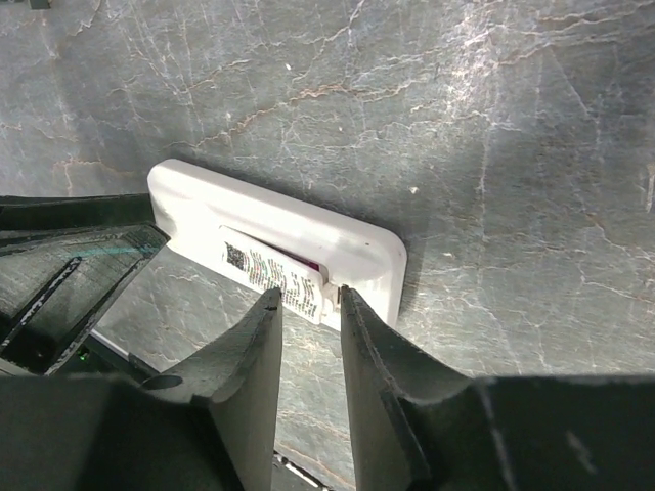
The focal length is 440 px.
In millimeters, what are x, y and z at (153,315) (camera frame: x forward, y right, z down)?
(315, -126, 51)

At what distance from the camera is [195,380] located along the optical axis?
73 mm

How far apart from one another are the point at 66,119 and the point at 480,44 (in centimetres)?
24.4

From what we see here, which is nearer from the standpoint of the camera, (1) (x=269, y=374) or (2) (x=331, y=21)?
(1) (x=269, y=374)

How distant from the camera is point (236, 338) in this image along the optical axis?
0.10 m

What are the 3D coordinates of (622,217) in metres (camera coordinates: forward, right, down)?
(0.122, 0.080, -0.008)

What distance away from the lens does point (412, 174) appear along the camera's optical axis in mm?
151

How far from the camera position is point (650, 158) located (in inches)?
4.42

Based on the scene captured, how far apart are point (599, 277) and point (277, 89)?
4.90 inches

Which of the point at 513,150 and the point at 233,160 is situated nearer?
the point at 513,150

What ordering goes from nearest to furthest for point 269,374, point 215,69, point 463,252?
1. point 269,374
2. point 463,252
3. point 215,69

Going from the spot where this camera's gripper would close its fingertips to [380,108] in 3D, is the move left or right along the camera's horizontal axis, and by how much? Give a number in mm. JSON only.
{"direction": "right", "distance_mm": 23}

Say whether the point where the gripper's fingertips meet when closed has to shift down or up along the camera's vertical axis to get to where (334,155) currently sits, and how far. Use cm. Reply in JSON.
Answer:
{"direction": "up", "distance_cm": 5.1}

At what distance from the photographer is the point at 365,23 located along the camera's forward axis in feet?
0.45

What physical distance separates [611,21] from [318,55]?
0.275ft

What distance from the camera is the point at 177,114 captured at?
20.2 centimetres

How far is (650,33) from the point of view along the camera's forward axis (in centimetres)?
10.2

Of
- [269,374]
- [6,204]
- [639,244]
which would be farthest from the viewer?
[6,204]

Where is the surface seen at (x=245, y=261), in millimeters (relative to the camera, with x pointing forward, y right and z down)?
(187, -35, 7)

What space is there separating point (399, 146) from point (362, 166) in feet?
0.06

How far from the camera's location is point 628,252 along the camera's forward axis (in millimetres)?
125

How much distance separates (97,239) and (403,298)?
0.13m

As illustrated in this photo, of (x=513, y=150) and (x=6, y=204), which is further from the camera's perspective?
(x=6, y=204)

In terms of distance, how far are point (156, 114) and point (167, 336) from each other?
0.17m

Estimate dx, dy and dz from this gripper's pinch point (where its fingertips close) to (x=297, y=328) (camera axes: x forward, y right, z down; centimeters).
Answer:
(7.7, -1.0, 2.5)

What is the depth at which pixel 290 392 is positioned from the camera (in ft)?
0.84

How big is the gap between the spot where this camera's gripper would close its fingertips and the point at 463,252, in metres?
0.06
